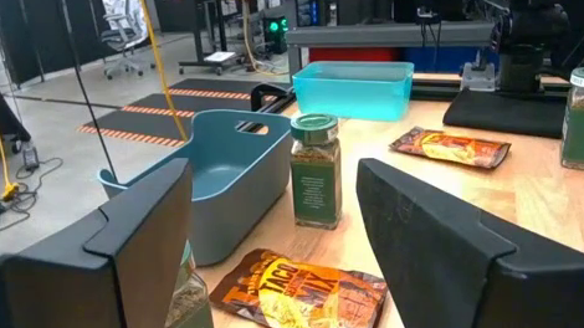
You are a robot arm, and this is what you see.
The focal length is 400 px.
the taco seasoning packet at (296, 296) approach depth from fingertips:
138 millimeters
the taco seasoning packet at (296, 296) up/down from approach axis (gripper frame):
down 176 millimeters
sideways offset of the taco seasoning packet at (296, 296) from fingertips:
right 34 millimeters
